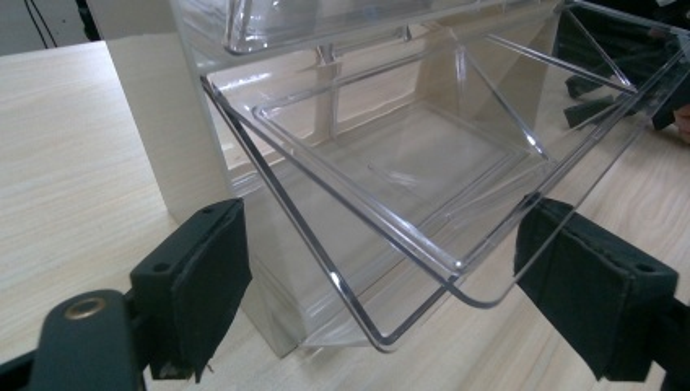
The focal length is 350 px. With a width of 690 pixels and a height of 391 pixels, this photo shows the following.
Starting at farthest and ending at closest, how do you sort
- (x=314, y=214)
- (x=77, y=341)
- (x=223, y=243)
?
(x=314, y=214), (x=223, y=243), (x=77, y=341)

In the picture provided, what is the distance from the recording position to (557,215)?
0.270 feet

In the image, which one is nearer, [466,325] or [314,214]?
[466,325]

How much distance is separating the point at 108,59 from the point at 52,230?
0.824ft

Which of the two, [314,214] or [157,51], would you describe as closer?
[157,51]

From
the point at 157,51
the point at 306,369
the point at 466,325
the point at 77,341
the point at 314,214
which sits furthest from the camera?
the point at 314,214

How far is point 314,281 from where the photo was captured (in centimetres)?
19.3

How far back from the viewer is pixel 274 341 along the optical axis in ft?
0.526

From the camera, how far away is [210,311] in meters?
0.076

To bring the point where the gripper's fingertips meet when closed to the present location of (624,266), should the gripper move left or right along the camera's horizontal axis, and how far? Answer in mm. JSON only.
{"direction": "right", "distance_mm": 42}

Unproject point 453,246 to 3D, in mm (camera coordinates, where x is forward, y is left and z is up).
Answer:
(220, -67, -32)

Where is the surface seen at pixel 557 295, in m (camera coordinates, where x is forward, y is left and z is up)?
(0.080, -0.049, -0.023)

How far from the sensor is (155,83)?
130mm

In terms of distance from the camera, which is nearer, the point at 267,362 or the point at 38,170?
the point at 267,362

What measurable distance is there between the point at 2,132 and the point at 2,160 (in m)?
0.040

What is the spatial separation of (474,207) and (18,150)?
1.091 feet

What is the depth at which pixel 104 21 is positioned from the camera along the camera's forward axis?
146 millimetres

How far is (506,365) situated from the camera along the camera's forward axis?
172mm

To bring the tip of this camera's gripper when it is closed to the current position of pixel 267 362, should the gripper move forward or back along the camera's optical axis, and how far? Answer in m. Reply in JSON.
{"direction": "forward", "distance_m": 0.050}

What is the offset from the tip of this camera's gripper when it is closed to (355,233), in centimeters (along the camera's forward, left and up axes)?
(11.2, 0.3, -1.7)

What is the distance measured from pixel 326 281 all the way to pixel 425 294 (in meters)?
0.056

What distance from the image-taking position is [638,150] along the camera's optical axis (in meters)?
0.333

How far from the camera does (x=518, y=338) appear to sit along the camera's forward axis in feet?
0.600

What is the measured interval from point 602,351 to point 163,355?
8.5cm

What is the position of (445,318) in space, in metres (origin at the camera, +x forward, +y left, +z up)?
(0.188, -0.053, -0.065)

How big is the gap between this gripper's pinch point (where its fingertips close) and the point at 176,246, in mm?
61

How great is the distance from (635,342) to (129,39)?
17.3 cm
